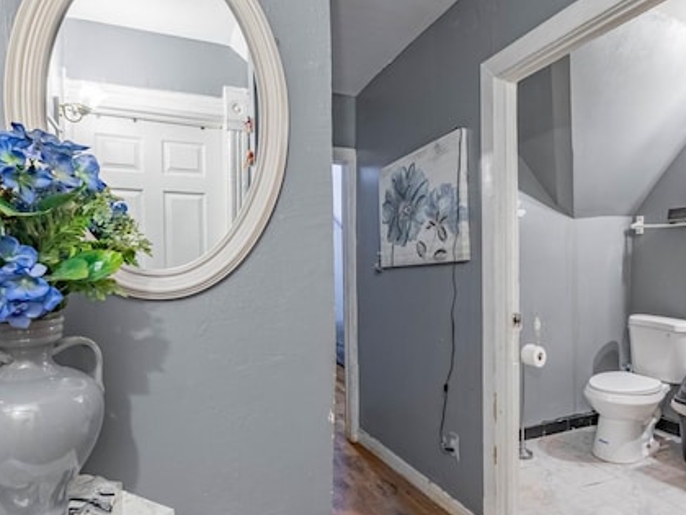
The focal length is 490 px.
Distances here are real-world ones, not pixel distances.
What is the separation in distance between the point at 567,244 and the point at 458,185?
136cm

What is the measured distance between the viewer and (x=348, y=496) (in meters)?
2.65

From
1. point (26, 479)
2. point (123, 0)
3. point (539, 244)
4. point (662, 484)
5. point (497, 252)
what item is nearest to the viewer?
point (26, 479)

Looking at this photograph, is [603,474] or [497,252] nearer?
[497,252]

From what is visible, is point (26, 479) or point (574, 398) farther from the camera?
point (574, 398)

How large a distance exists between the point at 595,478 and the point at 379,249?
182 cm

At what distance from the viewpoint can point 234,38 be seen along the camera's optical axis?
1144 mm

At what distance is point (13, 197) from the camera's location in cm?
72

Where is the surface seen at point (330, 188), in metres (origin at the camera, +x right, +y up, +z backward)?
(-0.02, 0.17, -1.23)

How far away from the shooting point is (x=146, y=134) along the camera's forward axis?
3.58ft

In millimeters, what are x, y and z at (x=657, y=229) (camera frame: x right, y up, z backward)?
(2169, 191, -3108)

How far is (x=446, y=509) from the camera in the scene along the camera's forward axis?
94.0 inches

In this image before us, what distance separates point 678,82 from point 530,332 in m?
1.72

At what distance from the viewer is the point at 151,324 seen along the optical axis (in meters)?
1.10

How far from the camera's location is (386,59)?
2911 mm

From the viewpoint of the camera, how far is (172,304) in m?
1.11

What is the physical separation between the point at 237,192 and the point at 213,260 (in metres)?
0.16

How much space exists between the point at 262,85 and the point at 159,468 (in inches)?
34.1

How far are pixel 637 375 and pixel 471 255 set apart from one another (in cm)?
164

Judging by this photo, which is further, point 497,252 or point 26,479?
point 497,252

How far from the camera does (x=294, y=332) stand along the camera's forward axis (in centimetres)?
121

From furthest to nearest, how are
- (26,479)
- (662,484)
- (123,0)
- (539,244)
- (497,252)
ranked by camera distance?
(539,244)
(662,484)
(497,252)
(123,0)
(26,479)

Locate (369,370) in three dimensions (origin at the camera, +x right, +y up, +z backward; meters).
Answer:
(0.20, -0.77, -3.34)
